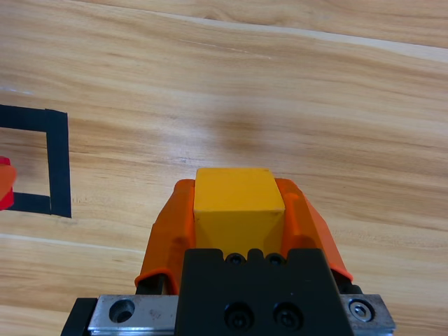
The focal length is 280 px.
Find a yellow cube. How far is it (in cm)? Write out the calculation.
Location: (239, 202)
Edges: (194, 212), (283, 212)
Size in the image = 283 - 194 = 89 px
Real size ≈ 3.8 cm
Depth = focal length · real size / size in the image = 280 · 3.8 / 89 = 12.0 cm
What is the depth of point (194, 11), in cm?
21.1
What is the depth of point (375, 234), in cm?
26.8
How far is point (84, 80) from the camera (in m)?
0.229
